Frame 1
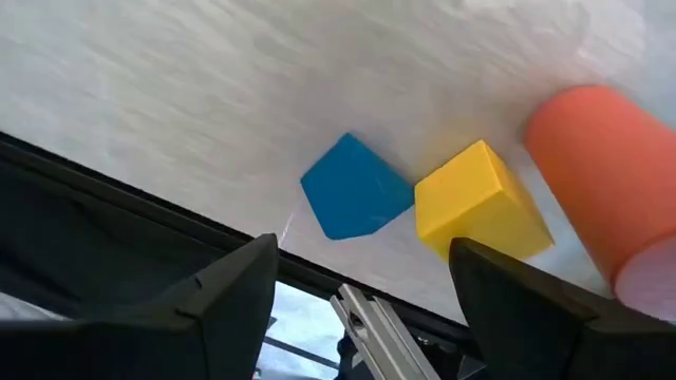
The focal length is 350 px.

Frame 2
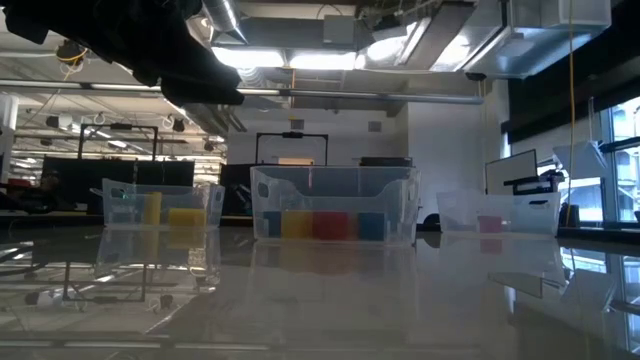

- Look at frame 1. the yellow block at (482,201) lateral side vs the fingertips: right
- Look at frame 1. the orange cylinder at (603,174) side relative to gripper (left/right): right
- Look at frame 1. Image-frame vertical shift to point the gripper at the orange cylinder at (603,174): up
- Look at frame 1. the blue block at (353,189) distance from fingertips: 22 millimetres
